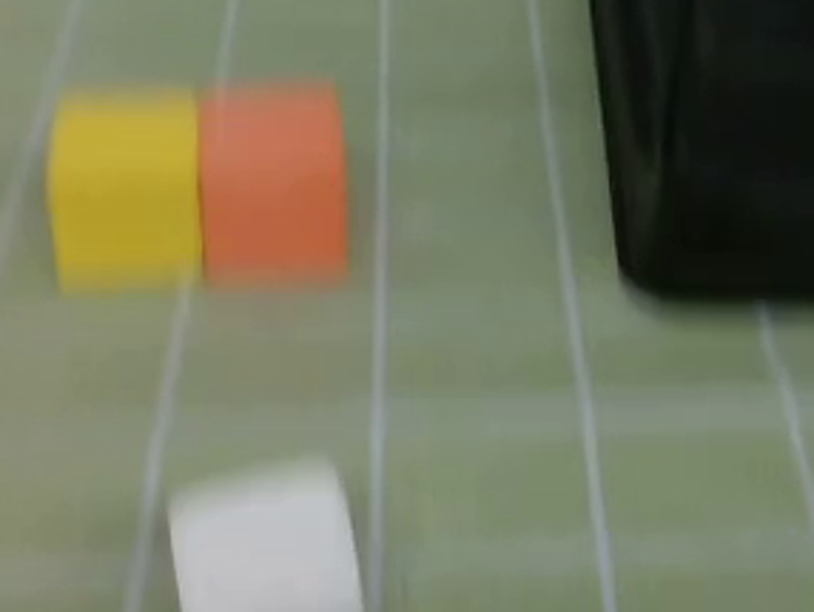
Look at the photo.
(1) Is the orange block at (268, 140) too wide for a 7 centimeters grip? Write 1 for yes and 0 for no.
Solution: 0
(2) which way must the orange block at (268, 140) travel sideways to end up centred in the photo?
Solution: Right.
